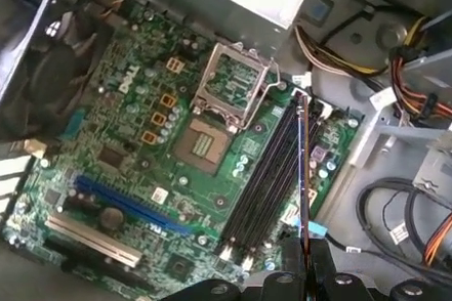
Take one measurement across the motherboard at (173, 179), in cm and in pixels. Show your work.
True size ≈ 24.4 cm
Endpoints: (120, 292), (235, 48)
Apparent size = sqrt((235 - 120)^2 + (292 - 48)^2) = 270 px
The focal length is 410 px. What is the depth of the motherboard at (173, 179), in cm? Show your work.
Distance = focal length * true size / apparent size = 410 * 24.4 / 270 = 37.1 cm
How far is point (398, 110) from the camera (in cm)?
36.1
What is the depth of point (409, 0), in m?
0.340
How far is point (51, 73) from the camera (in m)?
0.254
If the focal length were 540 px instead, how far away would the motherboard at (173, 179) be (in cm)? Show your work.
Distance = focal length * true size / apparent size = 540 * 24.4 / 270 = 48.8 cm
